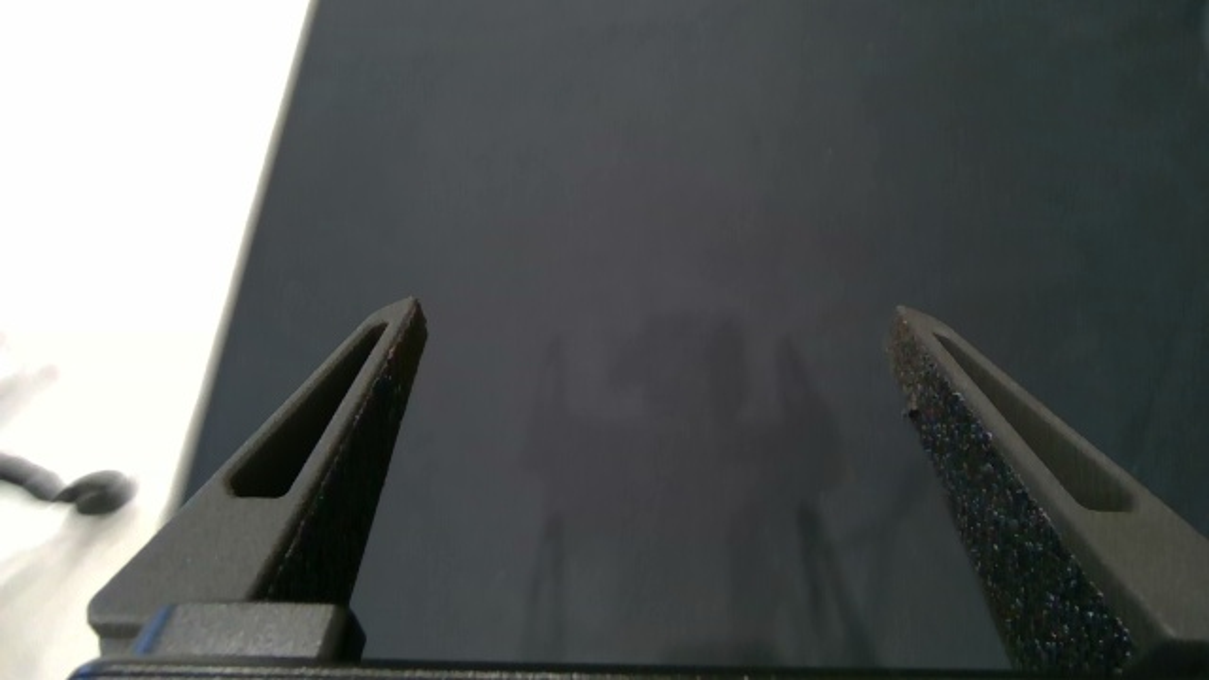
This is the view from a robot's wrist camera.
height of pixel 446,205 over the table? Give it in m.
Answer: 0.00
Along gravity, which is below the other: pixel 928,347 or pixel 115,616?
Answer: pixel 928,347
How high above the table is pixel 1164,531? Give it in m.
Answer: 0.18
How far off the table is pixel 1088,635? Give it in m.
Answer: 0.18
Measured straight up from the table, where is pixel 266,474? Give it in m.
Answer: 0.19
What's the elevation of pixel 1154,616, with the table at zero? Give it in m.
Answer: 0.18
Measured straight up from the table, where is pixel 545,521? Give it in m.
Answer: 0.00
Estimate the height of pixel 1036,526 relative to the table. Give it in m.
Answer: 0.17
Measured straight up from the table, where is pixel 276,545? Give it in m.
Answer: 0.19
